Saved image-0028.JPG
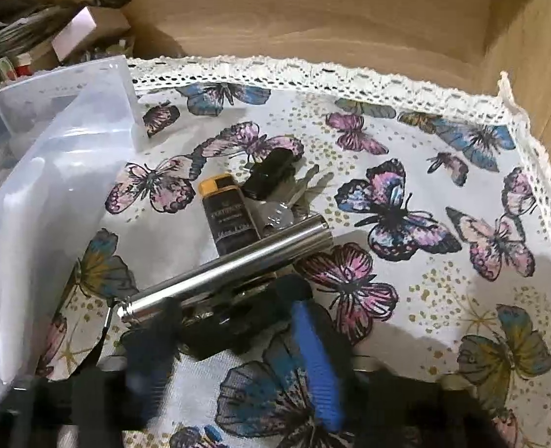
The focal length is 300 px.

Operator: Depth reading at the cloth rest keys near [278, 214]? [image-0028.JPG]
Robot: roughly 17.2 cm
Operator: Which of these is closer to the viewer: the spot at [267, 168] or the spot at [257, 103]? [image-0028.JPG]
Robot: the spot at [267, 168]
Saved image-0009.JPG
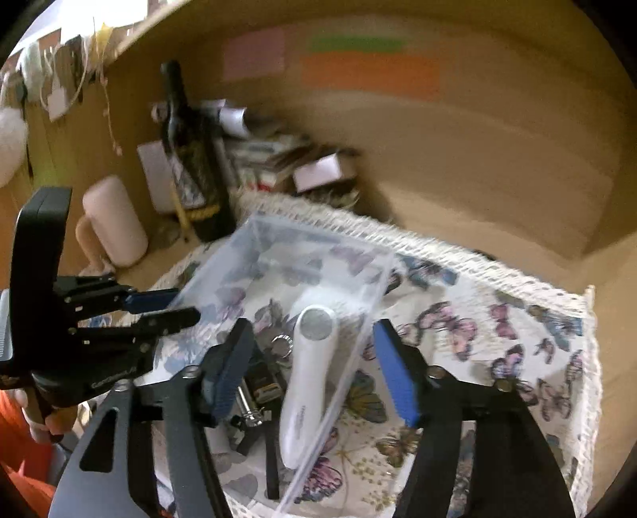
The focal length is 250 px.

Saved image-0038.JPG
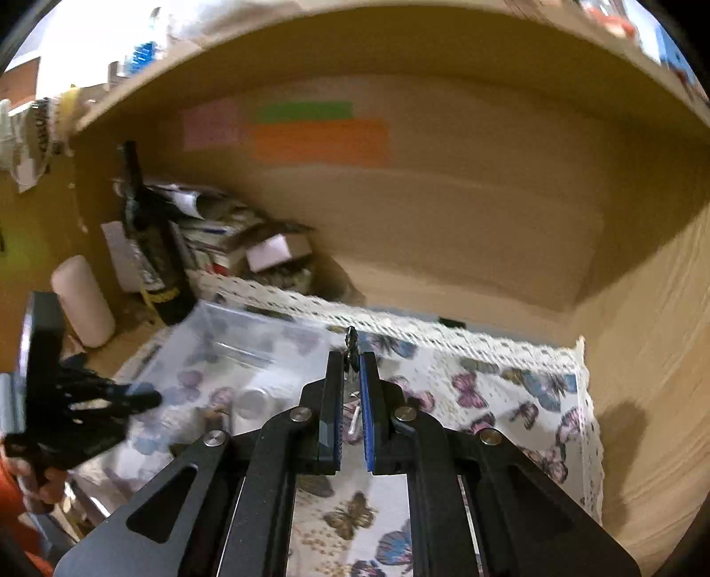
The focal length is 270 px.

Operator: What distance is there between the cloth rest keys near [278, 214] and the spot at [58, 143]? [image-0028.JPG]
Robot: roughly 21.8 cm
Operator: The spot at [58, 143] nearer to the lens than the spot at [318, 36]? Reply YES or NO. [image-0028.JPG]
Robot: YES
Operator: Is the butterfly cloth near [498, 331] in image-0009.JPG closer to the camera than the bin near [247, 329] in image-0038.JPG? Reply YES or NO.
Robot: YES
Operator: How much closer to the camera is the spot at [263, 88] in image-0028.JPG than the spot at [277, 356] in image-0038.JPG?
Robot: 6.7 cm
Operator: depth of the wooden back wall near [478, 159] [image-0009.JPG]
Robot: roughly 26.1 cm
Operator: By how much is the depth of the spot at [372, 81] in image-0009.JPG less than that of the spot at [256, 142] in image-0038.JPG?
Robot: 9.1 cm
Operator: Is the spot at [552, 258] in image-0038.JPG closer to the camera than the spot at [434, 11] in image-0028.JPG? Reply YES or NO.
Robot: NO
